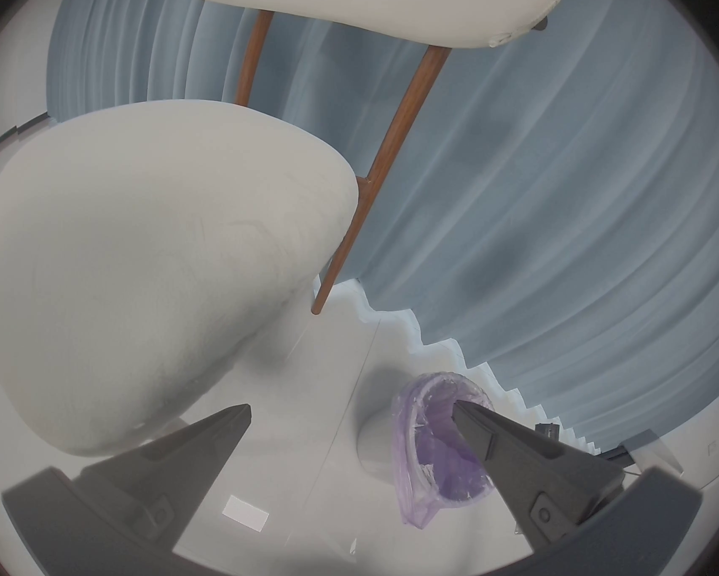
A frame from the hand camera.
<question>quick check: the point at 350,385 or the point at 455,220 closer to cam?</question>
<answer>The point at 455,220</answer>
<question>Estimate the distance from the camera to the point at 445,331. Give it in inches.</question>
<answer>Approximately 25.5 inches</answer>
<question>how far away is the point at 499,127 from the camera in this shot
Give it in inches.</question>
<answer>Approximately 12.3 inches</answer>
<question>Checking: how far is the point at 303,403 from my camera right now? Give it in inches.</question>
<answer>Approximately 18.3 inches</answer>
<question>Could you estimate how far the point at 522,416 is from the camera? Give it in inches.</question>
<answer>Approximately 29.0 inches</answer>
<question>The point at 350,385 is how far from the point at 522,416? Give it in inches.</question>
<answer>Approximately 32.5 inches</answer>
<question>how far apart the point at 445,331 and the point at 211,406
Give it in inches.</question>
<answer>Approximately 25.9 inches</answer>
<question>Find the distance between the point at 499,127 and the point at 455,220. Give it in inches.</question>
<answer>Approximately 8.1 inches</answer>
